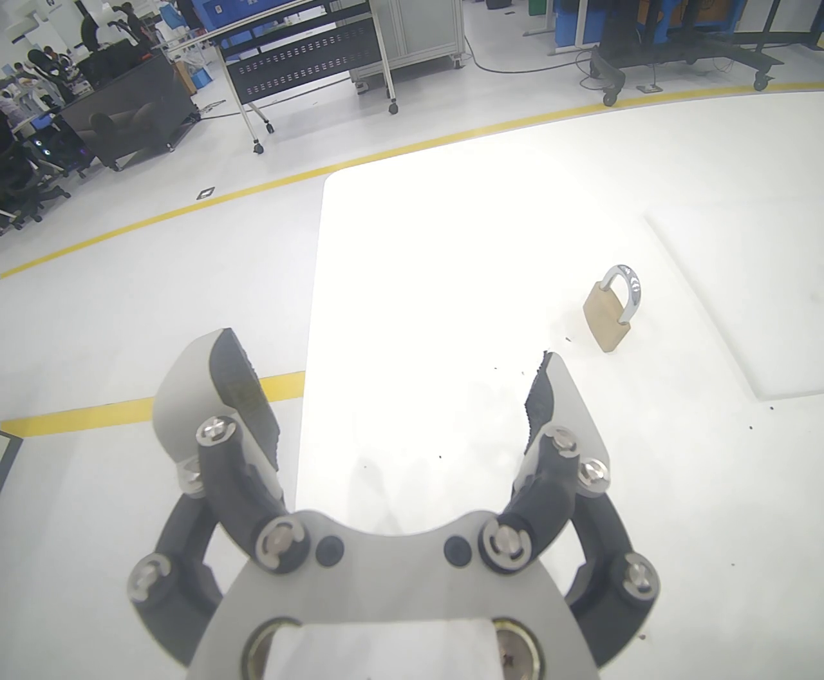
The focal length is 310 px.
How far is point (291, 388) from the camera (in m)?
1.036
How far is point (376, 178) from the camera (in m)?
0.408
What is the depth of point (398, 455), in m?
0.219
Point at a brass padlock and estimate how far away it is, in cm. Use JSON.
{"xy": [608, 319], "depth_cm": 21.7}
